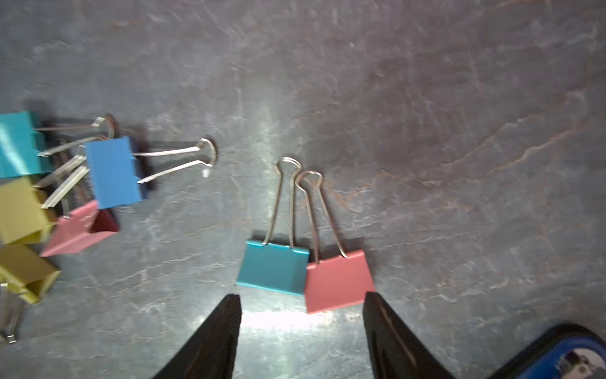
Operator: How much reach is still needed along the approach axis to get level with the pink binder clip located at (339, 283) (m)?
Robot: 0.051 metres or so.
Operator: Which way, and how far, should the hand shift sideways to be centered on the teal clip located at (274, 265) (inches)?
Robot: 0.8 inches to the left to line up with the teal clip located at (274, 265).
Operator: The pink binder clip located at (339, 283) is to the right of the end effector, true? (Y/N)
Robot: Y
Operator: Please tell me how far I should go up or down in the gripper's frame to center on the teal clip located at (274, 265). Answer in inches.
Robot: In the end effector's frame, the vertical correction needed to align with the teal clip located at (274, 265) is 1.6 inches down.
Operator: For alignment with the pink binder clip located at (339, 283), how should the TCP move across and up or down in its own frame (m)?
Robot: Aligning the claw with the pink binder clip located at (339, 283) in the gripper frame takes 0.030 metres to the right and 0.045 metres down.
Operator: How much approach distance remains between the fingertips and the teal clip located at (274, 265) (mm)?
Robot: The teal clip located at (274, 265): 63 millimetres.
